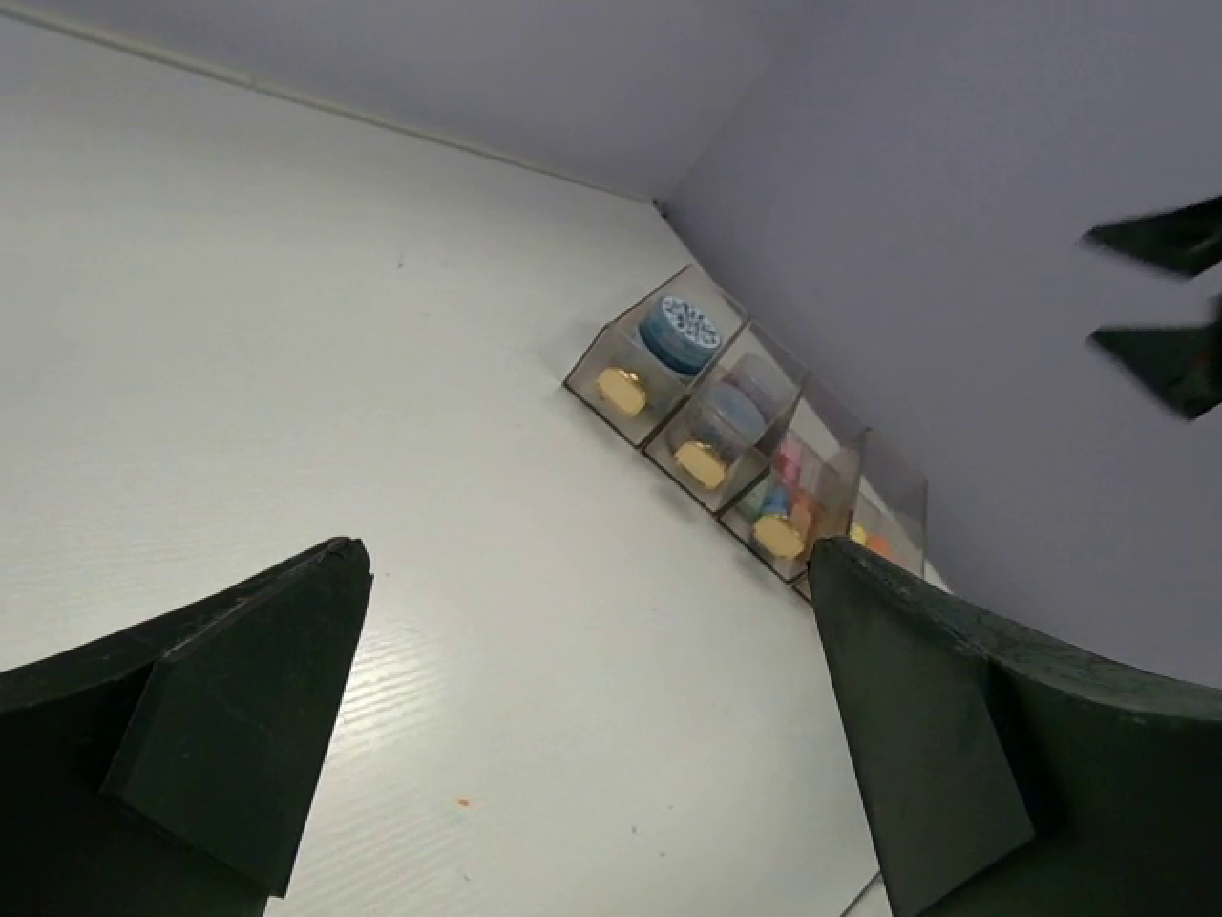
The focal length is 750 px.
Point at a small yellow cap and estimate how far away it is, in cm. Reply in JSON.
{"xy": [697, 459], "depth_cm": 54.2}
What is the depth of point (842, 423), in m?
0.74
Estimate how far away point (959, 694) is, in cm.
8.7
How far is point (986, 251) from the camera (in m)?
0.75
